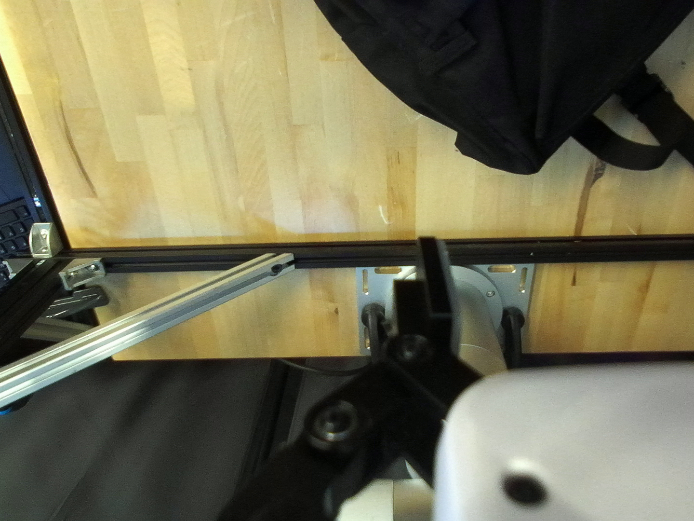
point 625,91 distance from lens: 41 cm
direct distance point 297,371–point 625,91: 47 cm
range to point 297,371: 65 cm
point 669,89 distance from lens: 42 cm
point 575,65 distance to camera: 35 cm
